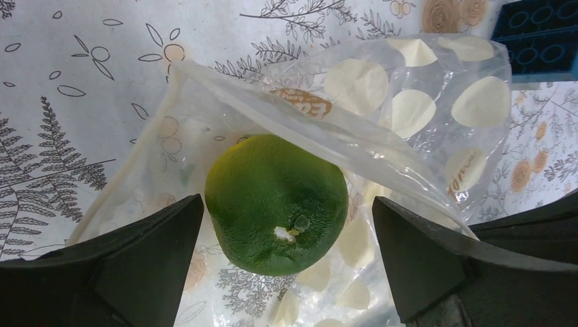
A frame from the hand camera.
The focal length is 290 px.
Question: Which is nearer to the camera, would you say: the green fruit or the bag? Format: JSON
Answer: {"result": "green fruit"}

Question: check: width of the green fruit < 3 cm? Format: JSON
Answer: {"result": false}

Question: How far is the bag located at x=392, y=105 away from the green fruit located at x=275, y=190? Use centimetres. Format: JSON
Answer: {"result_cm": 8.0}

